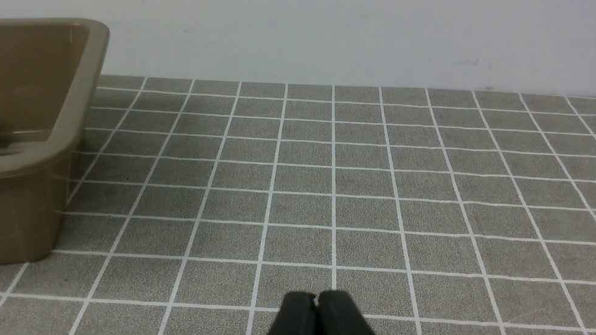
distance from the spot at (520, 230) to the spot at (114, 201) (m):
0.294
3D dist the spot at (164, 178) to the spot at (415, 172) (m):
0.202
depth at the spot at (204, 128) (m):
0.505
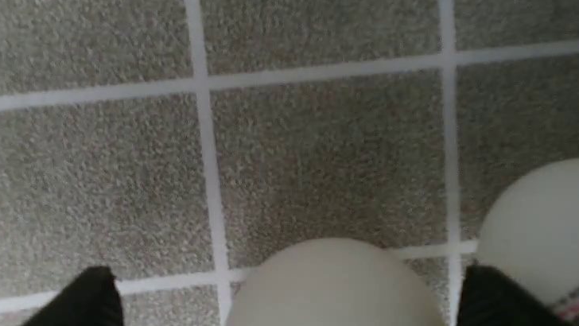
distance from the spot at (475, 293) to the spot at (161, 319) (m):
0.064
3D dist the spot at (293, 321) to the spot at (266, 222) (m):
0.031
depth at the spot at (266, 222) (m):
0.141
